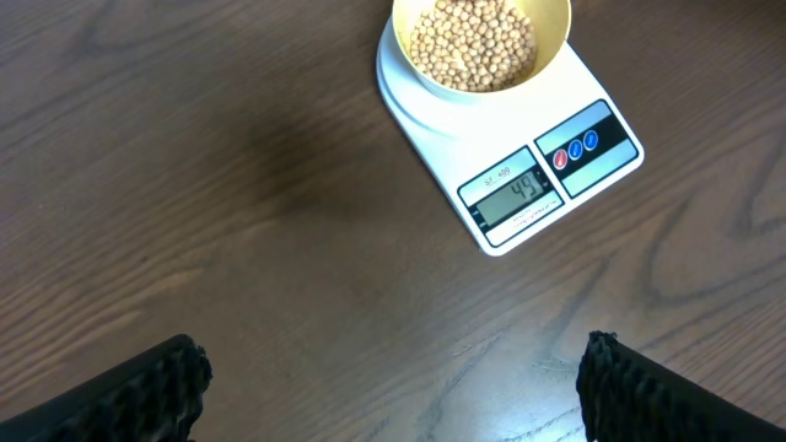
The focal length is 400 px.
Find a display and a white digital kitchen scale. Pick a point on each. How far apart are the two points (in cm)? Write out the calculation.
Display: pixel (522, 190), depth ≈ 31.1 cm
White digital kitchen scale: pixel (522, 155), depth ≈ 31.2 cm
Gap across the image ≈ 2.8 cm
Depth gap = 31.2 - 31.1 = 0.1 cm
Distance = √(gap across the image² + depth gap²) = √(2.8² + 0.1²) = 2.8 cm
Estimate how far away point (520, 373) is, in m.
0.304
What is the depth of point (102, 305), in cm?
32.9
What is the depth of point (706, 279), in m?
0.310
